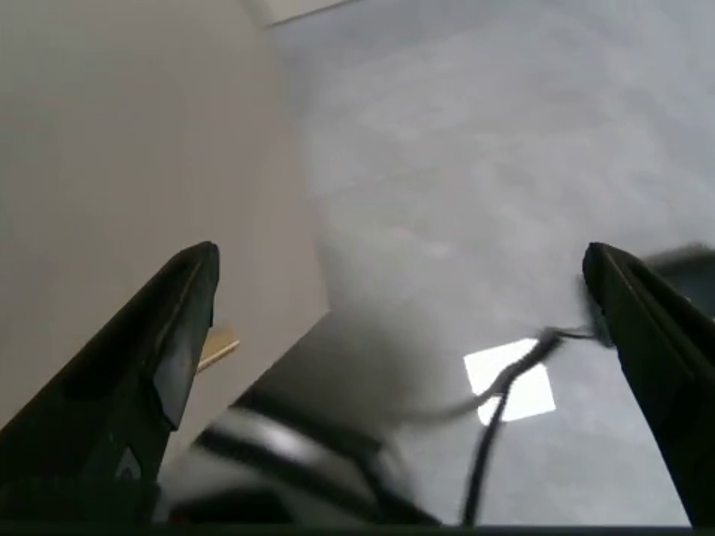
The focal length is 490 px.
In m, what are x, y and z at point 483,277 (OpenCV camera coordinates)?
(0.203, 0.016, 0.771)

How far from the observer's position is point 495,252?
0.77 m

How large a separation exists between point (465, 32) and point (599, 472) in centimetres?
74.8

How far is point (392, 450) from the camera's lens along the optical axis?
0.81 m

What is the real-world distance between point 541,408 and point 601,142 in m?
0.44

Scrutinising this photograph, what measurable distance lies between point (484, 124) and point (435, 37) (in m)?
0.16

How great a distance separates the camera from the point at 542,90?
0.75 m

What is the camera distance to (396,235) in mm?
772

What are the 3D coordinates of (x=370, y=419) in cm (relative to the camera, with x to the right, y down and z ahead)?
(2.3, 25.3, 80.7)

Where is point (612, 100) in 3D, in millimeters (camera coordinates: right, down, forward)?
(402, -263, 743)

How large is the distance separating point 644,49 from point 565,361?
50.9 centimetres

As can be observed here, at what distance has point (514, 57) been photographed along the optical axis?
0.75 m

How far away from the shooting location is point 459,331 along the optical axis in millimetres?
782

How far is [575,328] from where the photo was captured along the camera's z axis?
767 mm

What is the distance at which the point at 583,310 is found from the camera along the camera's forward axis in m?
0.76

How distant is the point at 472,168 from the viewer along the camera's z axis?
75.7cm

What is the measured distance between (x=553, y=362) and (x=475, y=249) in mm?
224

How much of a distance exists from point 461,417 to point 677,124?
580mm
